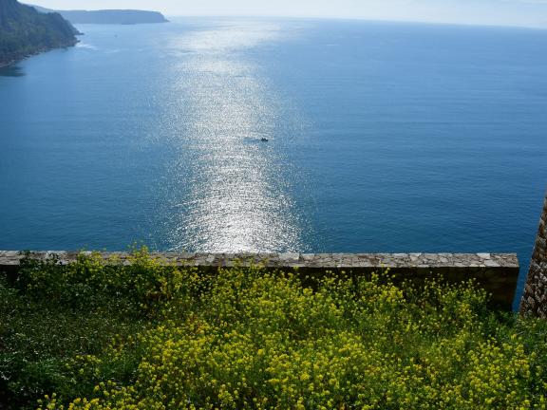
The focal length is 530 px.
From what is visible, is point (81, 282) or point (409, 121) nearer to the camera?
point (81, 282)

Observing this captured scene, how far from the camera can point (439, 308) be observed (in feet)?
36.9

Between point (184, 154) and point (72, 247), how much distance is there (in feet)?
80.5

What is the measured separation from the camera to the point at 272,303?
10164 millimetres

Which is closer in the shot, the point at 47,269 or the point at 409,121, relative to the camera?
the point at 47,269

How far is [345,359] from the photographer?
838 centimetres

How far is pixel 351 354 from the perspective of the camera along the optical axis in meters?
8.59

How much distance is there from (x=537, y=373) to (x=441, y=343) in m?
1.58

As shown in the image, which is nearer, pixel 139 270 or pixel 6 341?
pixel 6 341

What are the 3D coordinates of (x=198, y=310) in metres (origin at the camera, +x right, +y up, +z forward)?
(-1.49, -2.09, 10.54)

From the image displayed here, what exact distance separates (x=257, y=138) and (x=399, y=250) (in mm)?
33595

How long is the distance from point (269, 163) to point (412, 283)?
48.7m

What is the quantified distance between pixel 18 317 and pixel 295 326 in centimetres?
513

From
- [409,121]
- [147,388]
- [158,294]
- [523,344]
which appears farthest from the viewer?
[409,121]

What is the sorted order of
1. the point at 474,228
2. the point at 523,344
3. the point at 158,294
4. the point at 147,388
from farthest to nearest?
the point at 474,228 > the point at 158,294 > the point at 523,344 > the point at 147,388

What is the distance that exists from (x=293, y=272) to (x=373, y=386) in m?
4.14

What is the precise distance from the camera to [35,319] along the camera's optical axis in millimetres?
9750

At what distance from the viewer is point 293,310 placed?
10399 mm

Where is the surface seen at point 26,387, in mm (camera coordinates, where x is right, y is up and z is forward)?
(-3596, -2657, 7773)

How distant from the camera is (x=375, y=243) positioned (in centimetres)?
4247

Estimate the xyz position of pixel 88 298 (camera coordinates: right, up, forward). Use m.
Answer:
(-3.67, -1.86, 10.63)

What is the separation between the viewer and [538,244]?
11.0m

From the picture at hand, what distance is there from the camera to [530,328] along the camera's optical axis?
10.2 m
